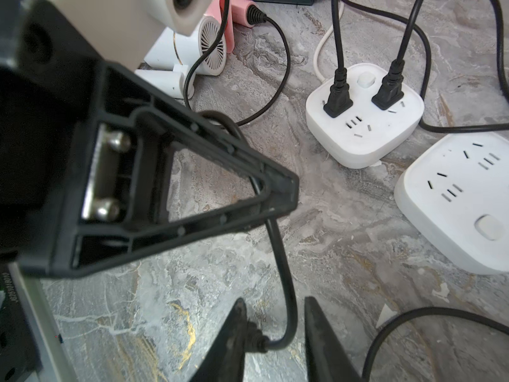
Input: If a vertical line through the gripper splits the frame and I delete the piece lacking the black plug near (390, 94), is it the right or left piece that gets deleted?
Output: left
Input: To line up the gripper with the black plug, which way, left or right, should the gripper be moved in the camera's view?
Output: right
Input: If you push the white power strip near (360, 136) toward the centre of the photo, on which side of it are you, left or right?
Output: right
